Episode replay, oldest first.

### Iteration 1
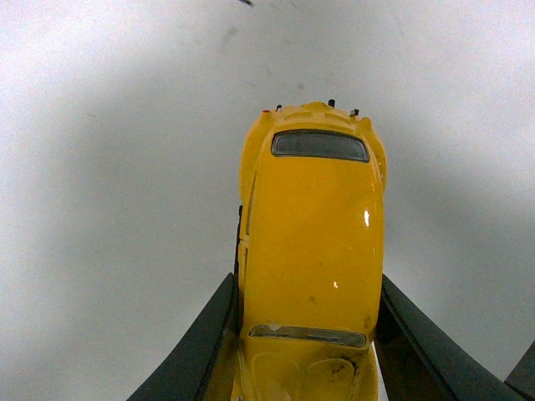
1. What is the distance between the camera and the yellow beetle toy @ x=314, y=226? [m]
0.078m
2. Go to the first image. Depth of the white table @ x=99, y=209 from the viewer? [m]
0.174m

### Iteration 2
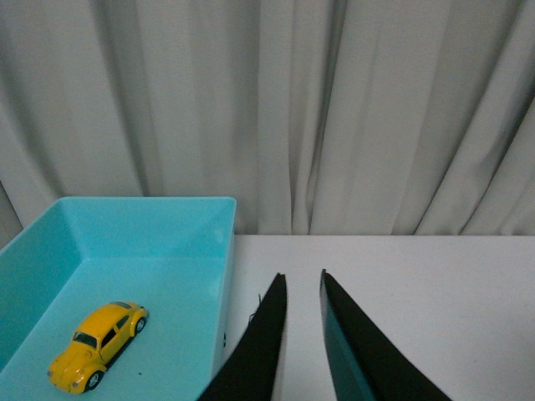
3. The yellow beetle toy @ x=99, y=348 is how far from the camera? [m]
0.324m

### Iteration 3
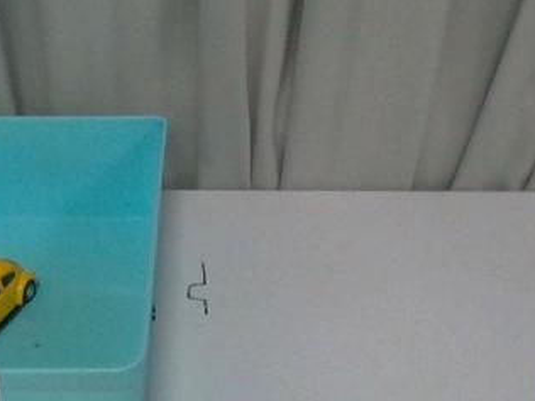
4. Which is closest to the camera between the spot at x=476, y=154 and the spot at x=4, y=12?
the spot at x=4, y=12
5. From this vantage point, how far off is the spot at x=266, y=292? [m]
0.545m
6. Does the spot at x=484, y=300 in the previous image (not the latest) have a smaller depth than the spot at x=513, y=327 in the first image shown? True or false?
false
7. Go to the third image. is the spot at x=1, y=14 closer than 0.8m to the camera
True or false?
true

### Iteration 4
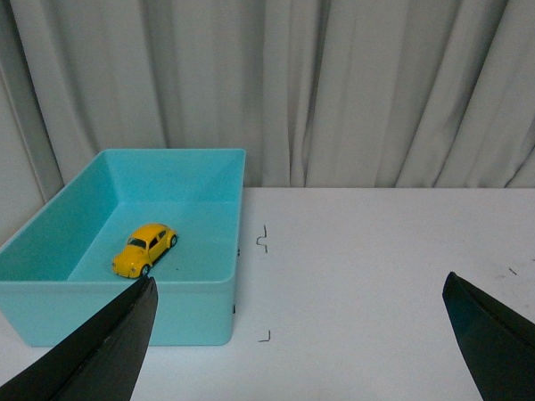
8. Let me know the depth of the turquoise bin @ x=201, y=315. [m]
0.353m
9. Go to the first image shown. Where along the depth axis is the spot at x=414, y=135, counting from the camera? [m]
0.181m
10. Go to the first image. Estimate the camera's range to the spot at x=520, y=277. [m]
0.173m
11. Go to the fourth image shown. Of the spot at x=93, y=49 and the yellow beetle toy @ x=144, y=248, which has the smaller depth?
the yellow beetle toy @ x=144, y=248
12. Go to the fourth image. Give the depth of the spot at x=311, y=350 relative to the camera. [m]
0.380m
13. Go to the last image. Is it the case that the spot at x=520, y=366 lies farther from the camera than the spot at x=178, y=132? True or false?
false
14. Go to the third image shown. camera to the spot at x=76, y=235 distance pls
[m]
0.592m
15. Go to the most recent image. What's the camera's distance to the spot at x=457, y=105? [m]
0.599m
